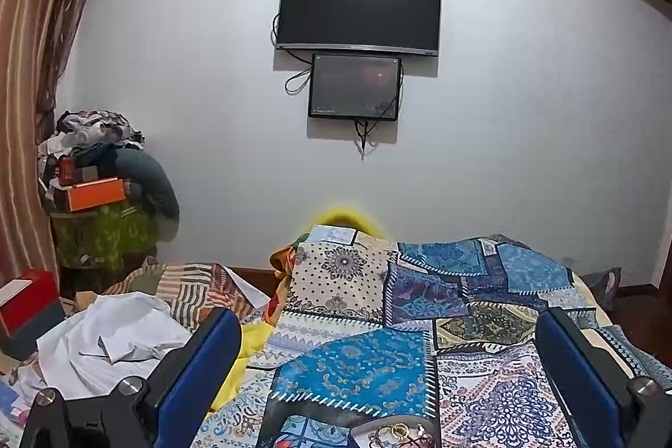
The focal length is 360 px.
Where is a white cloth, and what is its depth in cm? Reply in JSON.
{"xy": [110, 346], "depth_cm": 56.1}
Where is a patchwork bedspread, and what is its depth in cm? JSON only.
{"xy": [352, 364], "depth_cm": 49.8}
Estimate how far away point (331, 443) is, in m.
0.353
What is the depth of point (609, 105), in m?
1.650
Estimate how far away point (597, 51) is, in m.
1.576
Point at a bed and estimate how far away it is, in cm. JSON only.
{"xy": [502, 391], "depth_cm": 40.8}
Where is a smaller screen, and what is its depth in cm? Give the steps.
Position in the image: (356, 87)
Edges: (308, 83), (400, 92)
Apparent span = √((400 − 308)² + (92 − 83)²) = 92 px
True span ≈ 40.9 cm
Distance = focal length × true span / apparent span = 360 × 40.9 / 92 = 160.0 cm
